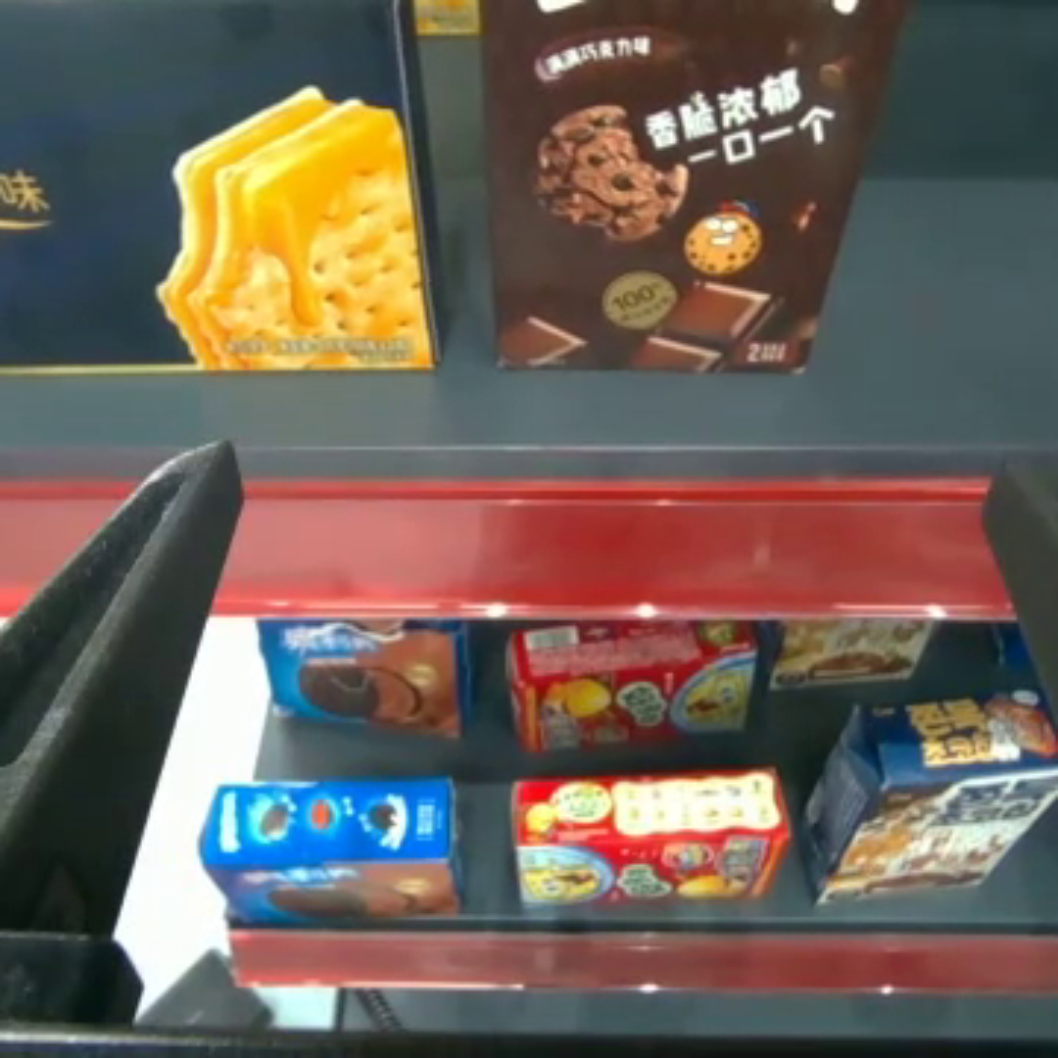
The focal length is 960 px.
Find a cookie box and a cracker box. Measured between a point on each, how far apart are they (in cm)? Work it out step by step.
Cookie box: at (321, 850), depth: about 53.2 cm
Cracker box: at (101, 177), depth: about 24.9 cm
Difference across the image: about 26.7 cm
Depth difference = 53.2 - 24.9 = 28.3 cm
Distance = sqrt(difference across the image^2 + depth difference^2) = sqrt(26.7^2 + 28.3^2) = 38.9 cm
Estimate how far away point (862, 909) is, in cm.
57.4
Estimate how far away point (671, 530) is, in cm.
26.9
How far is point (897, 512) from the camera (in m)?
0.26
